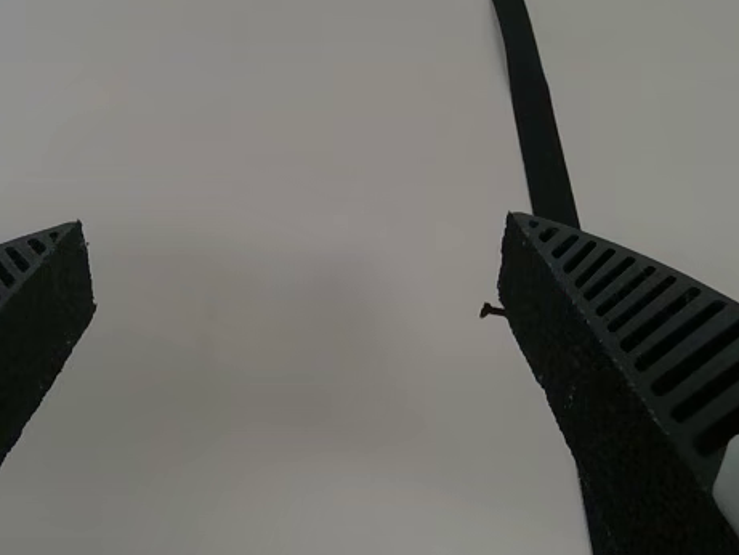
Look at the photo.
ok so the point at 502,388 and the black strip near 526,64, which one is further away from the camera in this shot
The black strip near 526,64.

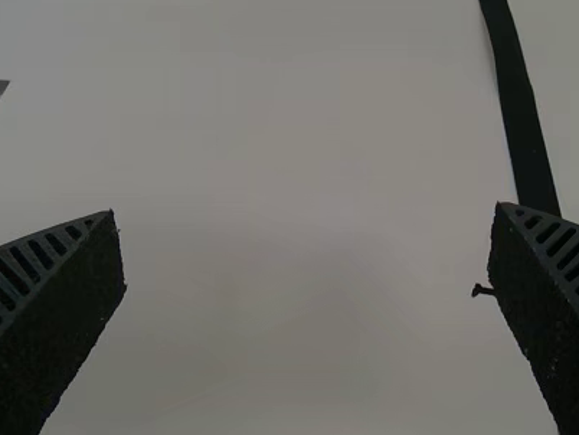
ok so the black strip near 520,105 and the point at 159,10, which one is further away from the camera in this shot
The point at 159,10.

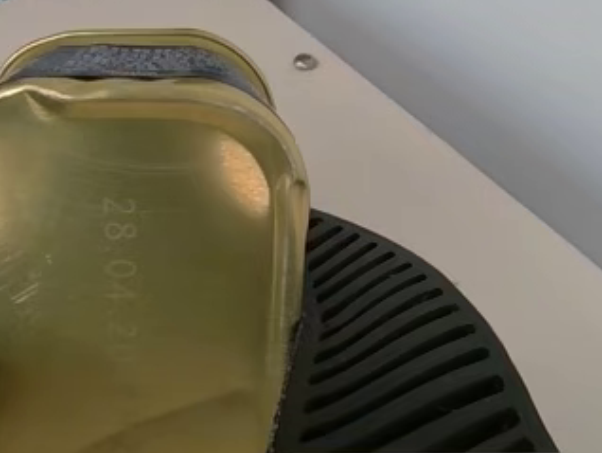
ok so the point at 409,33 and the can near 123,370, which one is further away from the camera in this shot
The point at 409,33.

